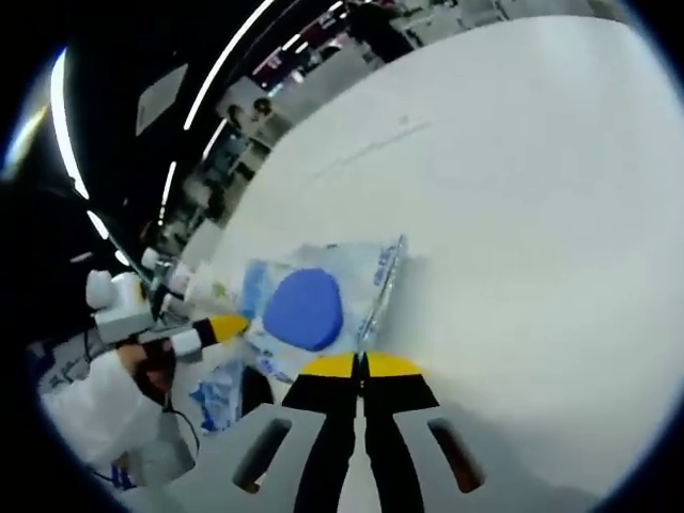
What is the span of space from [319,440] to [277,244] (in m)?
0.305

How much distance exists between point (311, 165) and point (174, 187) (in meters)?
4.698

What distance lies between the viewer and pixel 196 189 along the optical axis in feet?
11.702

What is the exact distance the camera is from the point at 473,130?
0.177 meters

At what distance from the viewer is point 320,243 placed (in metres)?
0.247

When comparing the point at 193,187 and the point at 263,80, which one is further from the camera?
the point at 193,187

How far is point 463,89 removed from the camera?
226 mm

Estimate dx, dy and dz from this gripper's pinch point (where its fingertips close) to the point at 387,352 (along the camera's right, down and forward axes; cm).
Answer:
(1.0, 1.0, 0.6)

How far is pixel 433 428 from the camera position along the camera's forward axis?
0.051 metres

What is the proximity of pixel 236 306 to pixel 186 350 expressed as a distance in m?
0.146

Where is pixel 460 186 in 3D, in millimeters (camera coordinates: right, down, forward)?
(84, -51, 160)

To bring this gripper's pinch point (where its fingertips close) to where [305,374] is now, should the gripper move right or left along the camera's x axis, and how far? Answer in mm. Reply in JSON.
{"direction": "left", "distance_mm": 31}

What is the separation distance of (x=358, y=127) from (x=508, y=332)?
0.387 meters

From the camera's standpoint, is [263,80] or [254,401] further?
[263,80]

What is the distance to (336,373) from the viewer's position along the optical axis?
84mm

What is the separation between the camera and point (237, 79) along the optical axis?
2665mm

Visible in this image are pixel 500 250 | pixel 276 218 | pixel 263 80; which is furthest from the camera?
pixel 263 80

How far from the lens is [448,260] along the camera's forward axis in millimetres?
139

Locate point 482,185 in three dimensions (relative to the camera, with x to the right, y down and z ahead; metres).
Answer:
(0.097, -0.049, 0.146)

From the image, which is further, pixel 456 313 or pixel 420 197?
pixel 420 197

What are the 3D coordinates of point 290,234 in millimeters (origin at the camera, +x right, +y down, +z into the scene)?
(-89, -23, 310)

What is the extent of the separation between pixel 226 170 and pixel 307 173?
4.236 meters

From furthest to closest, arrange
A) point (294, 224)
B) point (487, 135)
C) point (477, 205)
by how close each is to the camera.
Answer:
point (294, 224)
point (487, 135)
point (477, 205)

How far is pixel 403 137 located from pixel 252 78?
13.576 feet

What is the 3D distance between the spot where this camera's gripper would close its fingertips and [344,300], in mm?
43

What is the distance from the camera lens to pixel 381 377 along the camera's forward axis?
8.0 centimetres

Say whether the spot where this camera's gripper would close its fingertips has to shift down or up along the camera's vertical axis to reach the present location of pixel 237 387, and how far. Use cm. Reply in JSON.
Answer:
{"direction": "down", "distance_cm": 7.4}
